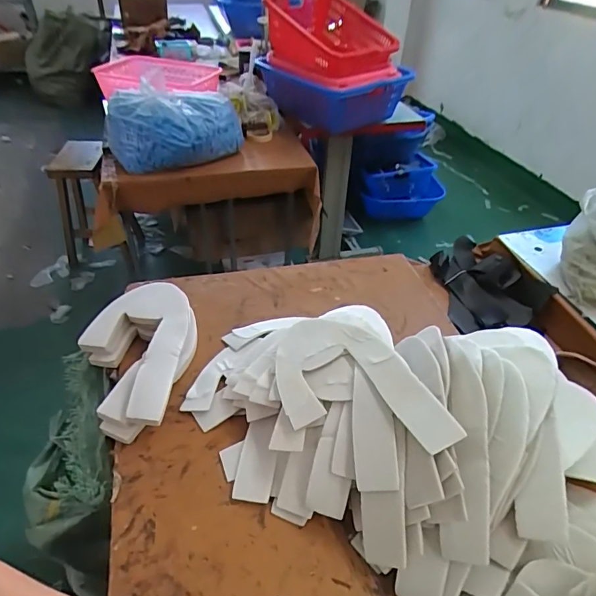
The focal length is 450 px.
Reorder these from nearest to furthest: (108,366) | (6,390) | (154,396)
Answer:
(154,396)
(108,366)
(6,390)

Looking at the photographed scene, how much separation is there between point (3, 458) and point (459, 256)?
60.10 inches

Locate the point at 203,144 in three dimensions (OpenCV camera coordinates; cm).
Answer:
(-26.3, -41.9, 129.8)

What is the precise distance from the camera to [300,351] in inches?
28.72

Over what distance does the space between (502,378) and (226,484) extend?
432 millimetres

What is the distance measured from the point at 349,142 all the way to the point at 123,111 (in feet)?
2.227

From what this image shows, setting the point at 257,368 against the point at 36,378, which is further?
the point at 36,378

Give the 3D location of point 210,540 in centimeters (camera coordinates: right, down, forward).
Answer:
(-12.1, 33.6, 58.2)

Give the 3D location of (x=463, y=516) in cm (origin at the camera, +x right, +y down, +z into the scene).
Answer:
(20.1, 26.7, 51.5)

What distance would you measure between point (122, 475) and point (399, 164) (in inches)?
76.12

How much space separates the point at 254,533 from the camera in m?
0.593

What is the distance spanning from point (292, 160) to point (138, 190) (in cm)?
46.8

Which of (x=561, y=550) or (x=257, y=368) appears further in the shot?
(x=257, y=368)

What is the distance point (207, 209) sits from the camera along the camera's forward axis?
1848 millimetres

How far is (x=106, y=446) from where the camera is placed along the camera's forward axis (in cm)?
71.6

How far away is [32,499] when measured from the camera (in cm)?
69.6

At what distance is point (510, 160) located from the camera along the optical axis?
2.610m

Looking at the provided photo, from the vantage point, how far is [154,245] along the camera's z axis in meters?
2.169

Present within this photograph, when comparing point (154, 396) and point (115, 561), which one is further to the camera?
point (154, 396)

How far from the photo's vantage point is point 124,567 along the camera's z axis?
54.9cm

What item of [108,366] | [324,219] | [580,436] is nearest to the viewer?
[580,436]

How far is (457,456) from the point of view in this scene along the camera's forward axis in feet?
1.794

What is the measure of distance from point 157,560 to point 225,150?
1.118 m
